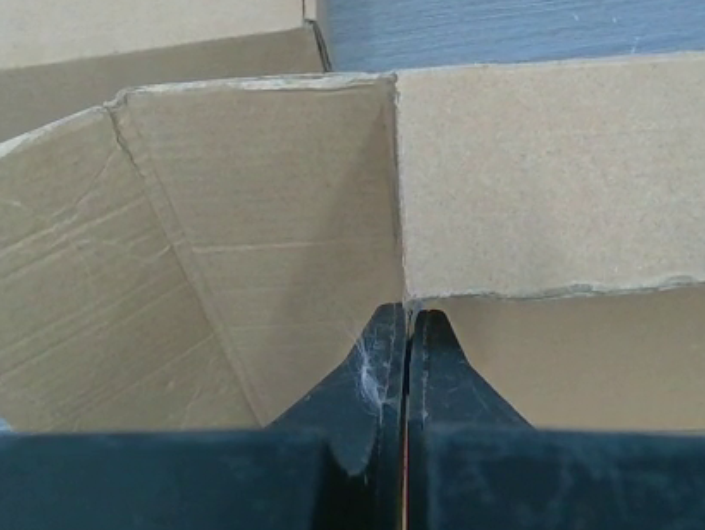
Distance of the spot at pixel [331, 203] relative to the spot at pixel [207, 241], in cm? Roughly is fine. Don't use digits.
Four centimetres.
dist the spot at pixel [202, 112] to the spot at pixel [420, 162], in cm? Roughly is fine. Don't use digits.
Five centimetres.
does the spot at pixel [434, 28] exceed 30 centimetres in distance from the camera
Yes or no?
Yes.
